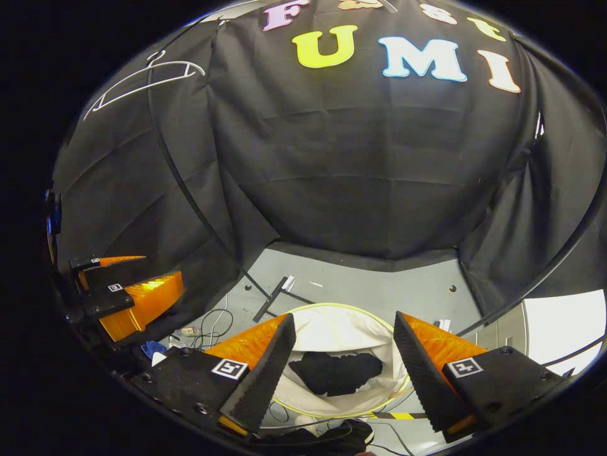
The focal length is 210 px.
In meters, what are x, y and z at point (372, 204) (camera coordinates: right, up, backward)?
(0.281, 0.110, -0.798)

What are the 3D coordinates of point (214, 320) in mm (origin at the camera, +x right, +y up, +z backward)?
(-488, -521, -870)

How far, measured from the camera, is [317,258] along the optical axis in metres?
1.052

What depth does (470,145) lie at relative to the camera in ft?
1.590

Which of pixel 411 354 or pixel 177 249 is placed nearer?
pixel 411 354

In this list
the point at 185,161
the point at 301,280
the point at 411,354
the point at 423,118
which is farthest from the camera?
the point at 301,280

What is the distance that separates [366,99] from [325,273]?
0.896 metres

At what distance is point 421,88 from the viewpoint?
0.446 meters

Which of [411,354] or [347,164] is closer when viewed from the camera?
[411,354]

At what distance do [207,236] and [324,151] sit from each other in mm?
629

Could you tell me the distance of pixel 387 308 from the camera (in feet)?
2.658

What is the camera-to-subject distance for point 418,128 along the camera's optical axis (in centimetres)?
54.0

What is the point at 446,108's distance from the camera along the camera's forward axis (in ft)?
1.472

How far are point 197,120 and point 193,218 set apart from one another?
48.2cm

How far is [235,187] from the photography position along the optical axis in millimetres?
895

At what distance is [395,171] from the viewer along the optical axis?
0.670 meters

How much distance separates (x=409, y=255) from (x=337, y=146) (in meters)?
0.731

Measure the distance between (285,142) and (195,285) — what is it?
2.616ft

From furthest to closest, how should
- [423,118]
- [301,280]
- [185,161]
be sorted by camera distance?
[301,280]
[185,161]
[423,118]

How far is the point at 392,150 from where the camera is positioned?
626 millimetres

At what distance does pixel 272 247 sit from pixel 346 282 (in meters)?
0.465

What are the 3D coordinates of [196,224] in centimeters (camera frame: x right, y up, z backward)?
(-45.5, 1.9, -77.3)
